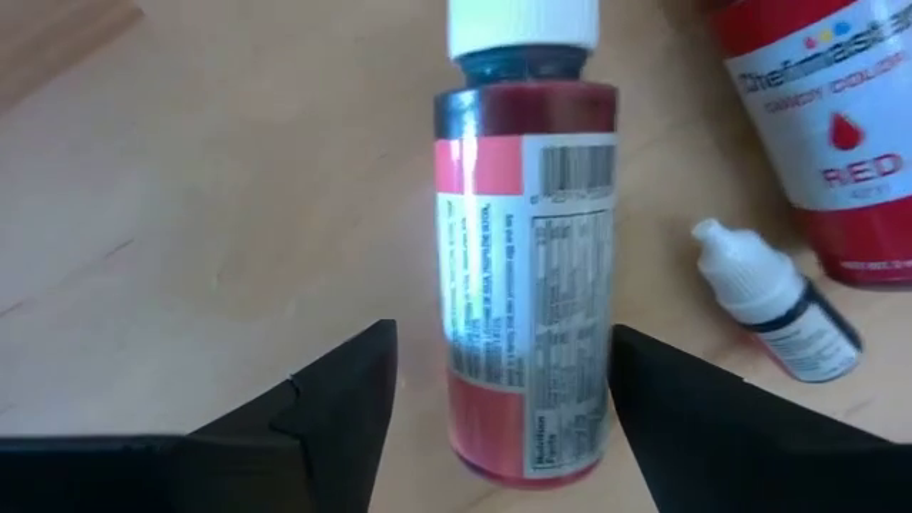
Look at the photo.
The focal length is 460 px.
[request] How far off are the gripper fingertips from the larger red bottle @ (527, 120), in cm?
[reply] 5.6 cm
[request] how far the white cap @ (492, 23) from gripper fingers
[cm]
[reply] 6.8 cm
